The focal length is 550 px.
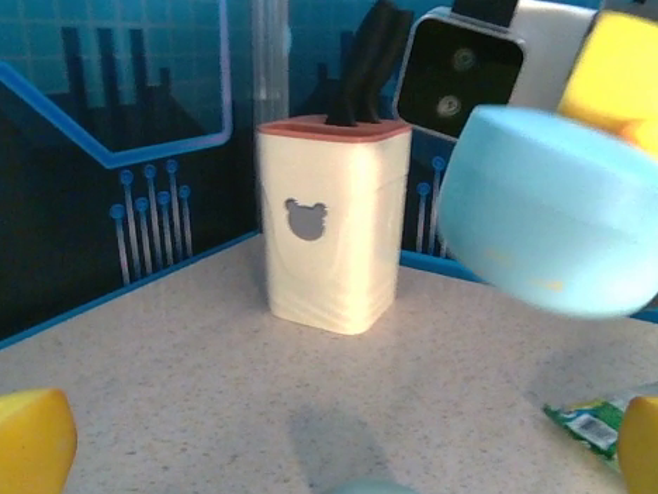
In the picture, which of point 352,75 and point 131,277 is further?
point 131,277

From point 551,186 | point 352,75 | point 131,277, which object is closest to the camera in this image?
point 551,186

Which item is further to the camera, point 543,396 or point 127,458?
point 543,396

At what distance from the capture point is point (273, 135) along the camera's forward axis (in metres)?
0.519

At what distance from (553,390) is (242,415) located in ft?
0.872

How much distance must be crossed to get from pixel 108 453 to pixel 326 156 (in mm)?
295

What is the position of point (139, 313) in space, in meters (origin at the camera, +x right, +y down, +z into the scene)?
(-0.207, 0.072, 0.604)

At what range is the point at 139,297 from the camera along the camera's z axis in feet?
2.091

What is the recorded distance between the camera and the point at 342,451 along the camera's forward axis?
15.98 inches

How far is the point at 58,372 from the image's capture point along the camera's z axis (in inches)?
19.53

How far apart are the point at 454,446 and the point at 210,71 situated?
573 millimetres

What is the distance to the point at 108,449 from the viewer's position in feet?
1.329

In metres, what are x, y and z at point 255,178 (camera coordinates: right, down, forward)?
(-0.117, -0.110, 0.873)

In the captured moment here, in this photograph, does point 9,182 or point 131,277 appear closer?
point 9,182

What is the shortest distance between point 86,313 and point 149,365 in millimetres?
141

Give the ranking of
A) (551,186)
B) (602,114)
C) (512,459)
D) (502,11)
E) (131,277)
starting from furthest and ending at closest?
(131,277), (512,459), (502,11), (602,114), (551,186)

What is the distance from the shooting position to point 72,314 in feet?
2.024

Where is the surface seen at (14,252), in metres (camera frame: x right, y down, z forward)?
(-0.323, 0.006, 0.565)

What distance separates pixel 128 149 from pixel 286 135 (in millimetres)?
250

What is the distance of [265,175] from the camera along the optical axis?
21.32 inches

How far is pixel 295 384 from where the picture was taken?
1.583 feet

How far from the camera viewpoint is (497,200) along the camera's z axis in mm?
84

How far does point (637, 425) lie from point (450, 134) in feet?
0.445
